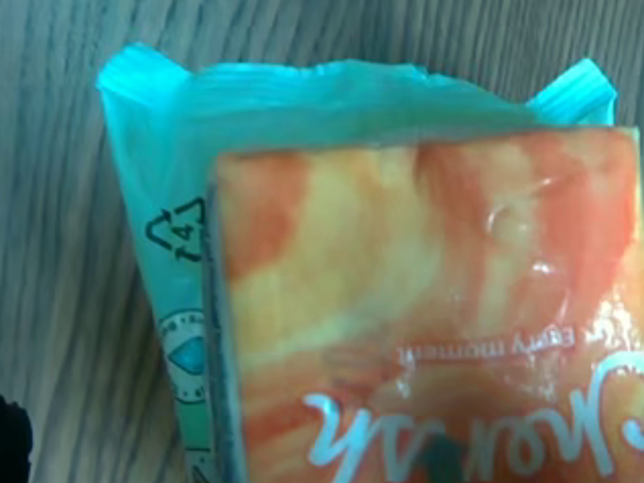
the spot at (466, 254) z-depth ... 3 inches
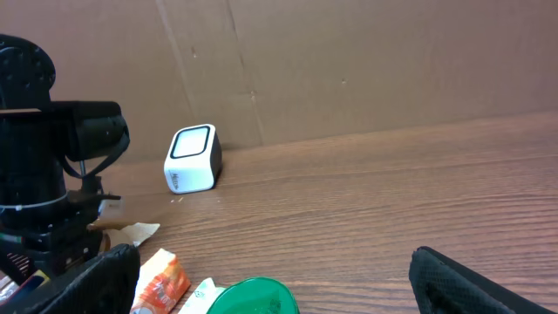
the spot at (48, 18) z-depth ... 24 inches
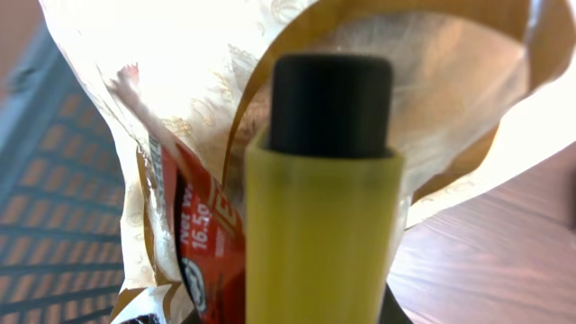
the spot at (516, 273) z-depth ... 17 inches
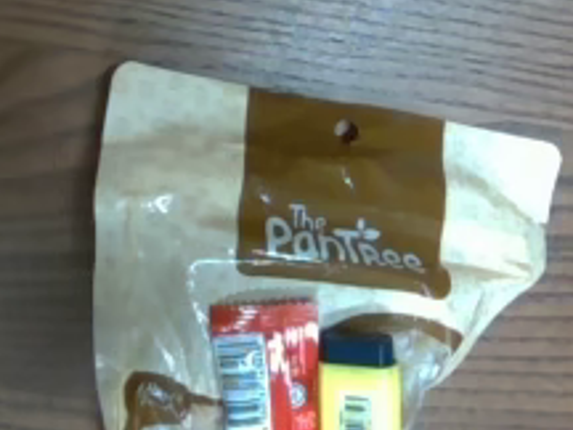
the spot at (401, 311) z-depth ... 11 inches
